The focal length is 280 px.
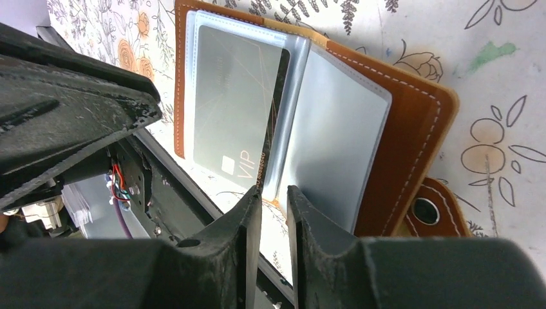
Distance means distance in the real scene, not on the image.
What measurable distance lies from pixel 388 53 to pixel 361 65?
14 mm

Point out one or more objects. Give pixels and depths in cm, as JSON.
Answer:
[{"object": "holder", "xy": [411, 122], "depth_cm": 9.6}, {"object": "grey card marked VIP", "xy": [232, 109], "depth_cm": 15.6}]

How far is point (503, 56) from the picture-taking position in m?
0.087

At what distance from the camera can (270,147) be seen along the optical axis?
0.152 meters

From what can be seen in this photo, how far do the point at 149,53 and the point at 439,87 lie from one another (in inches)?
8.99

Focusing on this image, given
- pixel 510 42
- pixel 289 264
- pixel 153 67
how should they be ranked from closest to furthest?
pixel 510 42 < pixel 289 264 < pixel 153 67

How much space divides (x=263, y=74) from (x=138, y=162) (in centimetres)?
22.8

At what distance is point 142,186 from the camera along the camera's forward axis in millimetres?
311

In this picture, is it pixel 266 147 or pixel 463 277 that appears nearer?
pixel 463 277

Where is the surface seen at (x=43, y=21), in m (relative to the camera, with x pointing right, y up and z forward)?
(-0.400, 0.235, 0.475)

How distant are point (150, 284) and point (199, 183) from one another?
21.4 centimetres

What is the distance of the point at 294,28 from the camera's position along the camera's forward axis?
0.425ft

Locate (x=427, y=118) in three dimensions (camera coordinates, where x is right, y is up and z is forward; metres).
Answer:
(0.050, 0.013, 0.091)

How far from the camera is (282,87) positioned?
0.446 ft

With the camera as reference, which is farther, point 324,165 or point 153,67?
point 153,67

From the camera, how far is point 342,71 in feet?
0.362

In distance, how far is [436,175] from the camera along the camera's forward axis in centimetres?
10.9

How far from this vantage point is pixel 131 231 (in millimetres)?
407
